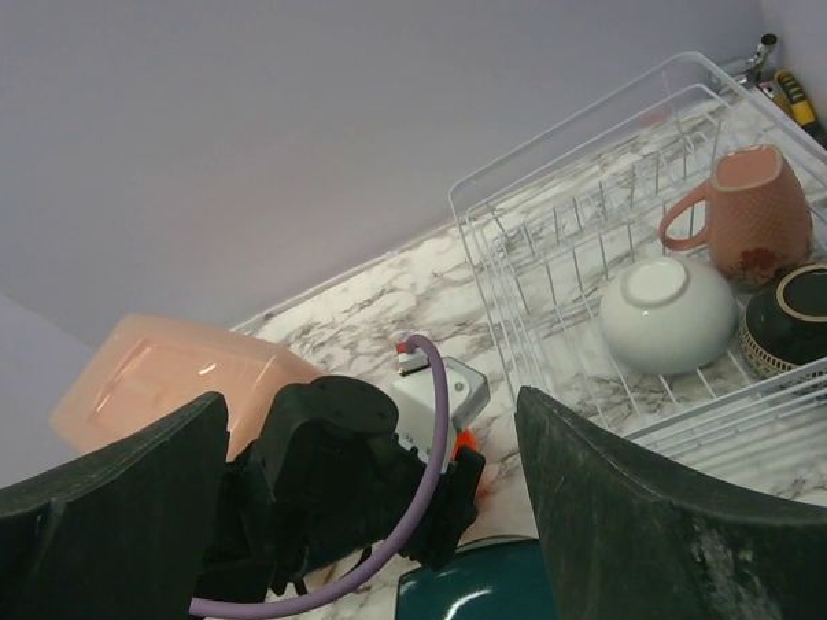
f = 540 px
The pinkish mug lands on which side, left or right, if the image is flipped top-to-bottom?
right

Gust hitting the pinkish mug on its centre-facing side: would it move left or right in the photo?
right

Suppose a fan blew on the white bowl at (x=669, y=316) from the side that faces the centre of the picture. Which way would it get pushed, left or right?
right

